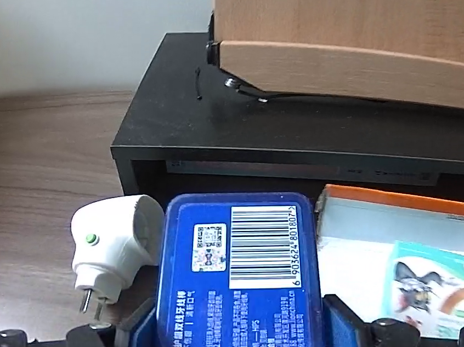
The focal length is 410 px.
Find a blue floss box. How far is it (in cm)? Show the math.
Position in the image: (238, 314)
Endpoints: (157, 307), (321, 305)
Size in pixels = √((321 − 157)² + (307 − 305)²) = 164 px
Real size ≈ 5.1 cm
Distance = focal length × real size ÷ size in pixels = 410 × 5.1 ÷ 164 = 12.8 cm
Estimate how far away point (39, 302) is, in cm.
26.0
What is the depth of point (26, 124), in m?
0.415
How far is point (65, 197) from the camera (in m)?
0.332
